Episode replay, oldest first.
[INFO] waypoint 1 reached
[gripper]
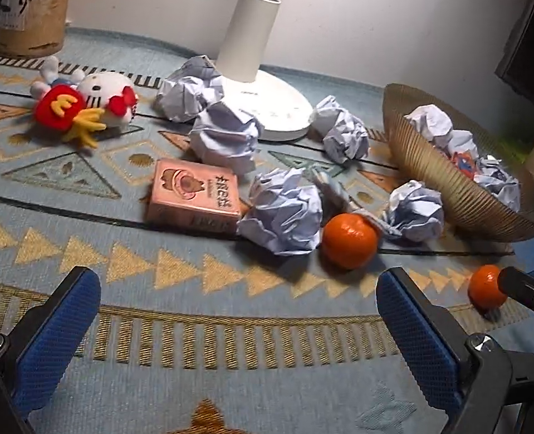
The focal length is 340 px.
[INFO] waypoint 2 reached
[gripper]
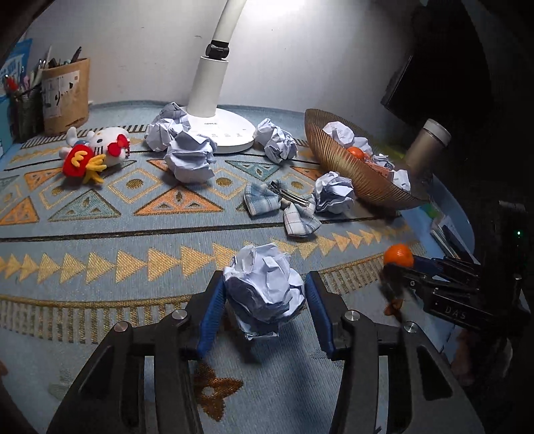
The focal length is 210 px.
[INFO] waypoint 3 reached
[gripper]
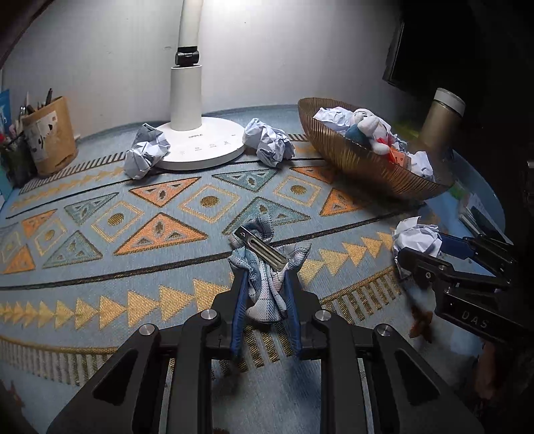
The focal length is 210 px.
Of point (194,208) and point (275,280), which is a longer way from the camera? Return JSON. {"answer": "point (194,208)"}
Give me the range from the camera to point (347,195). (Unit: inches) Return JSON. {"answer_in": 9.4}
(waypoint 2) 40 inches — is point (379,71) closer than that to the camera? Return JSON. {"answer": true}
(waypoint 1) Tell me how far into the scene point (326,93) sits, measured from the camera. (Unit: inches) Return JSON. {"answer_in": 18.3}
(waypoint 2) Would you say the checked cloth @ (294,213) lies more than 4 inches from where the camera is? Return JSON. {"answer": true}
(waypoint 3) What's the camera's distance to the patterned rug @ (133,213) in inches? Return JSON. {"answer_in": 6.8}
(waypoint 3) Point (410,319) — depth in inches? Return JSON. {"answer_in": 5.2}
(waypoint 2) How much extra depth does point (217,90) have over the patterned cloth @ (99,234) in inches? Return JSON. {"answer_in": 5.5}
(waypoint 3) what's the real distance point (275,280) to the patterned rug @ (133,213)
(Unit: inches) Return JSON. {"answer_in": 5.9}
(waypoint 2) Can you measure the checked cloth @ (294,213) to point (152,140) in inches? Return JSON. {"answer_in": 7.2}
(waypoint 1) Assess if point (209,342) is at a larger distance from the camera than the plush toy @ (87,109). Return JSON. {"answer": false}
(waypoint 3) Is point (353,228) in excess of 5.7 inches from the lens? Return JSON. {"answer": true}
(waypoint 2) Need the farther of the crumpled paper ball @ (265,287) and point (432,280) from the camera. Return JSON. {"answer": "point (432,280)"}
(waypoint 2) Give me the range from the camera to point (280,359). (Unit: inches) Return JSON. {"answer_in": 4.7}
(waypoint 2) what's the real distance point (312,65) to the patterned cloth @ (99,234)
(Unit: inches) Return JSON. {"answer_in": 18.4}
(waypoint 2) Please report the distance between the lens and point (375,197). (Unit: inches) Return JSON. {"answer_in": 9.8}
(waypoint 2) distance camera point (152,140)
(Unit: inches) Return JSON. {"answer_in": 7.9}
